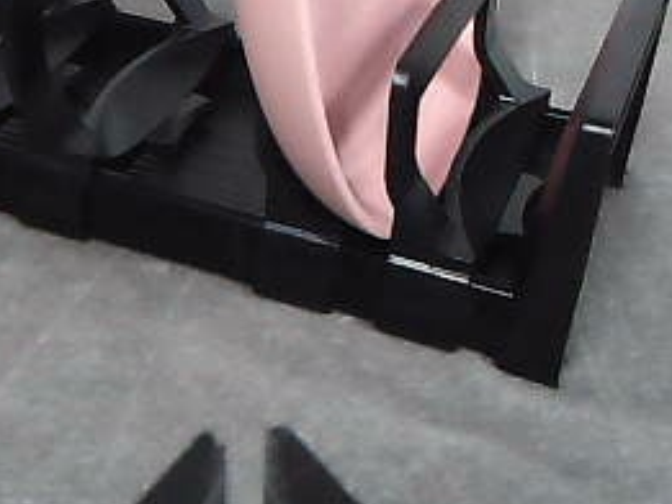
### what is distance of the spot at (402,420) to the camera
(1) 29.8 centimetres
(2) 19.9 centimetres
1

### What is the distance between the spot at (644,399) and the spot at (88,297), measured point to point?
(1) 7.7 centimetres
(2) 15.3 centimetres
2

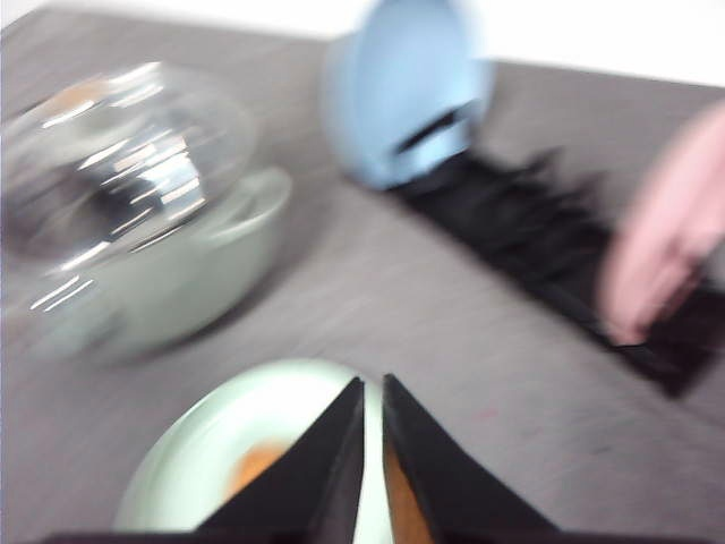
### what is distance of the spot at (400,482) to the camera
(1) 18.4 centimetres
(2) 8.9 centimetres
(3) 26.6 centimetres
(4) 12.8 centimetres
2

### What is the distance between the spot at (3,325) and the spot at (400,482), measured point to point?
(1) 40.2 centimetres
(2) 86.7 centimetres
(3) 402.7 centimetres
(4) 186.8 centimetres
1

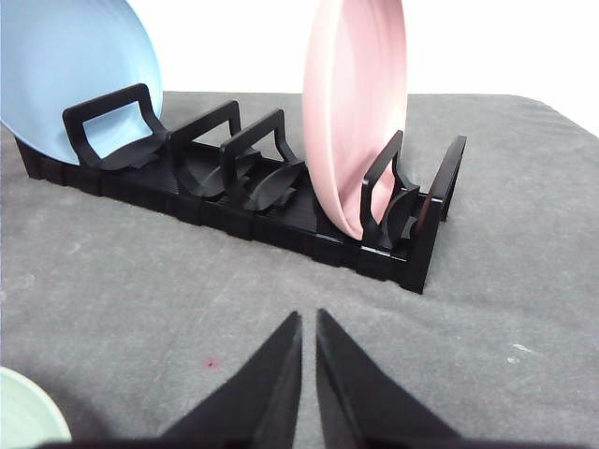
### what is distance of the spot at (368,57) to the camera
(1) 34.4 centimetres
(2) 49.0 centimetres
1

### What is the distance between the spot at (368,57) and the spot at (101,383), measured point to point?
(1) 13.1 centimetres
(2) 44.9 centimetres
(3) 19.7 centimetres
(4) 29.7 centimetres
4

